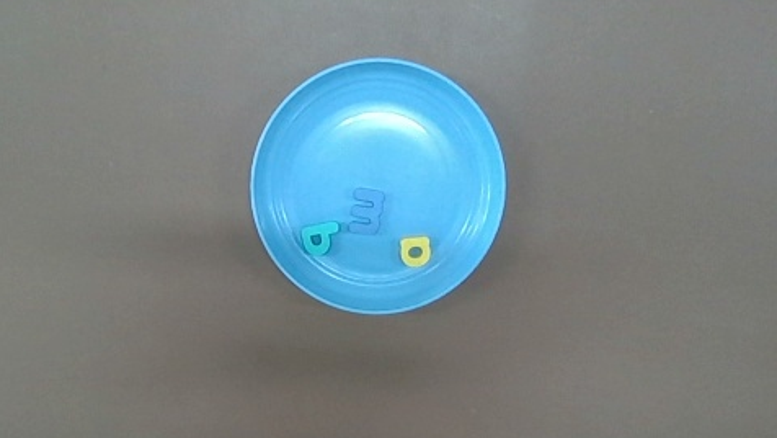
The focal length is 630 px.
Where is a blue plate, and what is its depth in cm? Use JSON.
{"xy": [377, 183], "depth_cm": 50.8}
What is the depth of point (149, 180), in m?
0.515
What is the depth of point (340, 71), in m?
0.464
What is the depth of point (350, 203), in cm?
51.3
